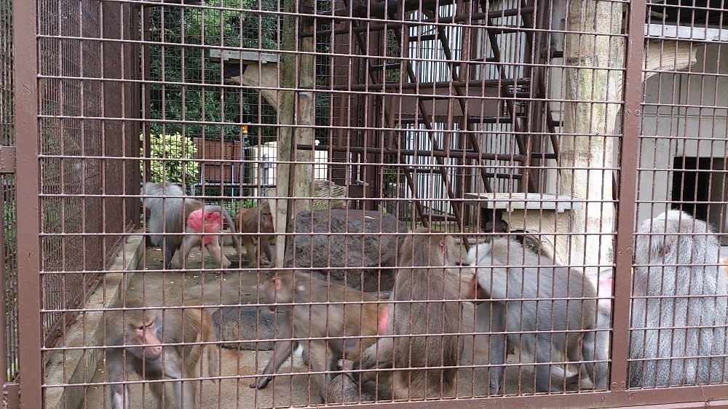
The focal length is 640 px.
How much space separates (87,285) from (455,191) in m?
5.71

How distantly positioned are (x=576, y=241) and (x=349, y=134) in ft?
8.53

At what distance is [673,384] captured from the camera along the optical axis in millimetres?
3871

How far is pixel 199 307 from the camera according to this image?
9.76ft

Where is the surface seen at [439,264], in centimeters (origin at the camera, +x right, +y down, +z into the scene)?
(50, 40, 428)

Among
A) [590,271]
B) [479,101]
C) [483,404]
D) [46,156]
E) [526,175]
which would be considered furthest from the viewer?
[479,101]

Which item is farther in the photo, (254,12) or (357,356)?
(357,356)

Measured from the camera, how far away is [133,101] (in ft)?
29.8

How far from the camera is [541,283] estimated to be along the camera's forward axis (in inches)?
166

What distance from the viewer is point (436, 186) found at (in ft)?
30.2

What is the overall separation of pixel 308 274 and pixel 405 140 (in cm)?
415

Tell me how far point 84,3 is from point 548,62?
3.79 metres

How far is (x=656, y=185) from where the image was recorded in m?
8.60

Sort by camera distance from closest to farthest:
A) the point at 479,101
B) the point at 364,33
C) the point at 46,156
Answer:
the point at 46,156
the point at 479,101
the point at 364,33

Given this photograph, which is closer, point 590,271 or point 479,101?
point 590,271

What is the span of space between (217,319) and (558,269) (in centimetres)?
308

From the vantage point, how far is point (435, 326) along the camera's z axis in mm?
4047

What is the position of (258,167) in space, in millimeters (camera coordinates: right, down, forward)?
(-499, -178, 3043)

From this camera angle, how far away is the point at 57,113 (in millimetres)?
4457

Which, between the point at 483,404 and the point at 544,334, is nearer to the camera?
the point at 483,404

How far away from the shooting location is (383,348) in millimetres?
4336

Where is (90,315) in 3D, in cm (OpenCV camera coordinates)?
(-220, 89, 516)

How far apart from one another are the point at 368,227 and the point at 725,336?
3542mm
